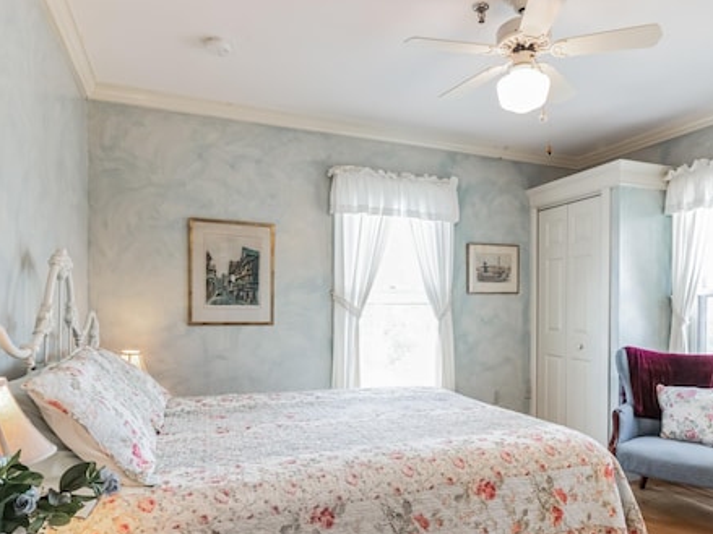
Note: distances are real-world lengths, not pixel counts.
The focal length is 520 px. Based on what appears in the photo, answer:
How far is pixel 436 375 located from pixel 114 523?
10.1ft

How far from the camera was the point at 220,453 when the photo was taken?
1943mm

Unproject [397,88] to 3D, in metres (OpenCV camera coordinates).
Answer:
(0.27, -1.16, 3.40)

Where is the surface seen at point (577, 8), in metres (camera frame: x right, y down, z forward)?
(1.04, -1.21, 2.43)

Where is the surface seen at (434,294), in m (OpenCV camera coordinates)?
(0.66, 0.23, 4.26)

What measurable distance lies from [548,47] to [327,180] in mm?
2063

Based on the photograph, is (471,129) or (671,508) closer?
(671,508)

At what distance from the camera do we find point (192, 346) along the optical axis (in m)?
3.66

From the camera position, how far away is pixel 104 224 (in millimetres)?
3552

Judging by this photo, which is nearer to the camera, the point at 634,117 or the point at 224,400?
the point at 224,400

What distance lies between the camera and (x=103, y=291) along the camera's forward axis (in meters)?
3.53

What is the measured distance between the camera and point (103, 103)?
11.7 feet

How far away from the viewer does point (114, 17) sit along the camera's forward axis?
2683mm

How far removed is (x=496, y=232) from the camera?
4577mm

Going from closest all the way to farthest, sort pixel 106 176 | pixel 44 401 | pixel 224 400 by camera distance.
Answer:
pixel 44 401, pixel 224 400, pixel 106 176

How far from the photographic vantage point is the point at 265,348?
382cm

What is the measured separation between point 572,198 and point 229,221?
9.01 feet

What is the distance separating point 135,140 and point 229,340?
1.50m

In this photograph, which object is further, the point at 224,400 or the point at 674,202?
the point at 674,202

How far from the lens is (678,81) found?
316 cm

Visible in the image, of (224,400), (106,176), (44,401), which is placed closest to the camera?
(44,401)

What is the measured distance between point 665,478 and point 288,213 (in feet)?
9.96

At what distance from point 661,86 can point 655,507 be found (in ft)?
8.91
